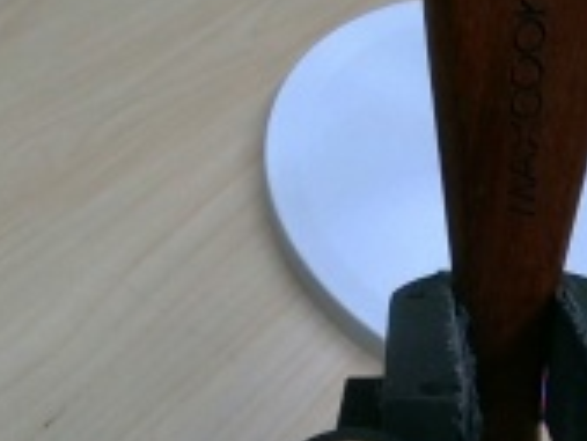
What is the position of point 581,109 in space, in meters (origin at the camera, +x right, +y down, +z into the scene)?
(0.032, -0.012, 0.080)

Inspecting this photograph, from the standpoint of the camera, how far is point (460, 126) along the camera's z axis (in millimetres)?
84

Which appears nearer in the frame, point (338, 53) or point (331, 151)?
point (331, 151)

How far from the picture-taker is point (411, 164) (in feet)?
0.91

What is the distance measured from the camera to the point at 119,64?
0.32 m

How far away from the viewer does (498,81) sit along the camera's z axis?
0.08 metres

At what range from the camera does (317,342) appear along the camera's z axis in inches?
9.36

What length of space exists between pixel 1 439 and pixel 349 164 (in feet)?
0.46

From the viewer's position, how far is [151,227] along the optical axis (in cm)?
26.7

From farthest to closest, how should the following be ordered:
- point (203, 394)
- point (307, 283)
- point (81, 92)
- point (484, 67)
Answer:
point (81, 92)
point (307, 283)
point (203, 394)
point (484, 67)

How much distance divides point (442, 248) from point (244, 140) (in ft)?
0.29

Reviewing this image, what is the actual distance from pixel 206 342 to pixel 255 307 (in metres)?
0.02

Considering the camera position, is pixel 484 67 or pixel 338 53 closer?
pixel 484 67

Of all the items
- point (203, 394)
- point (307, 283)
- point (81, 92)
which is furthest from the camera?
point (81, 92)

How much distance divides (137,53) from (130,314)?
0.417ft

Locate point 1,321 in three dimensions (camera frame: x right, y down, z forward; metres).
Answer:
(-0.085, 0.031, 0.243)

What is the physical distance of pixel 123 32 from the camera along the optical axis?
336 millimetres

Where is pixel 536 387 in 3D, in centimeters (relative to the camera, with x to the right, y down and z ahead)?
(3.1, 2.2, 9.3)

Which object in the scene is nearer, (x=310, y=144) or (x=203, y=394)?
(x=203, y=394)

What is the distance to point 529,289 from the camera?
90 millimetres

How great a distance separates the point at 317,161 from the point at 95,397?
10.8 centimetres

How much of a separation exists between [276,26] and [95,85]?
8.1 cm

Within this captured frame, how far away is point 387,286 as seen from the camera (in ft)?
0.79
